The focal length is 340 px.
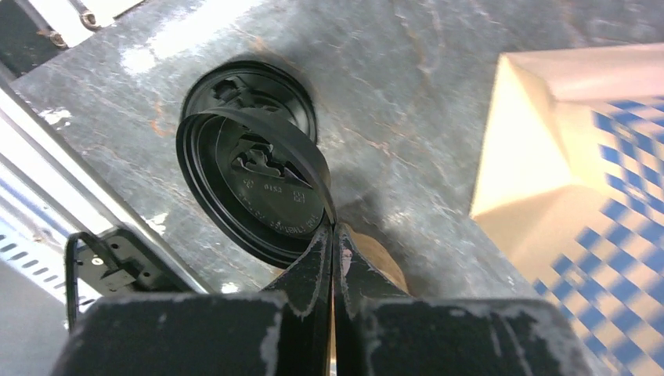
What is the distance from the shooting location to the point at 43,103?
0.790 ft

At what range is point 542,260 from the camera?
233mm

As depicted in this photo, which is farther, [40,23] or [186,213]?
[186,213]

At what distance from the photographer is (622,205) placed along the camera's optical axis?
7.90 inches

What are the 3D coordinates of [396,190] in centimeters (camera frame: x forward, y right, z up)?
(30.7, 5.4, -0.2)

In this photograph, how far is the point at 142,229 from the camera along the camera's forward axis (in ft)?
0.997

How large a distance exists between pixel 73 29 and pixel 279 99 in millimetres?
144

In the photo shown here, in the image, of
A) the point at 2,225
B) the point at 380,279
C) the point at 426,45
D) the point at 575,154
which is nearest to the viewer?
the point at 380,279

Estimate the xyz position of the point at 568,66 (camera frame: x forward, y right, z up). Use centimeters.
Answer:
(21.6, 14.9, 7.9)

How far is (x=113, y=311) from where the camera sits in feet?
0.108

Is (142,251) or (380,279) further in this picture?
(142,251)

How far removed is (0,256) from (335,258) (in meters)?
0.361

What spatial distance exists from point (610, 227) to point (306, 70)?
0.221m

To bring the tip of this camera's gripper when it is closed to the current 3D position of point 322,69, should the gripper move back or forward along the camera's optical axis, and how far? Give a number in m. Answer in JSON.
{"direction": "forward", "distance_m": 0.097}

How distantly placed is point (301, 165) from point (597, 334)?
0.618ft

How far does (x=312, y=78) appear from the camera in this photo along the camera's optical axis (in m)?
0.249

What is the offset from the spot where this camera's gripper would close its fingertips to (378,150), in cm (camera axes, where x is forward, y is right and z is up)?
(13.5, 3.6, 5.1)

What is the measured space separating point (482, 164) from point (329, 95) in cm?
14.9

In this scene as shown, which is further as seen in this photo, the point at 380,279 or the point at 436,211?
the point at 436,211

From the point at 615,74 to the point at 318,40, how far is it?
18.2cm

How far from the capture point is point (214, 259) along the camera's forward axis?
0.330m

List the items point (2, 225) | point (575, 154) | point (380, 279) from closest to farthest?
point (380, 279) → point (575, 154) → point (2, 225)

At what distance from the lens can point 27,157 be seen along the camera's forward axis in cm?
25.8

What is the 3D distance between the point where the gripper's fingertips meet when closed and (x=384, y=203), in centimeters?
17.0

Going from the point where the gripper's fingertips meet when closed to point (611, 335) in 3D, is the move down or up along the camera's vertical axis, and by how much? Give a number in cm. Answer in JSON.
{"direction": "down", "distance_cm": 6.0}

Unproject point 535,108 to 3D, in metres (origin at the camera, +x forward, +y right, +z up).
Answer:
(0.232, 0.137, 0.056)

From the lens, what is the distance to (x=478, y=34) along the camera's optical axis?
24.4 cm
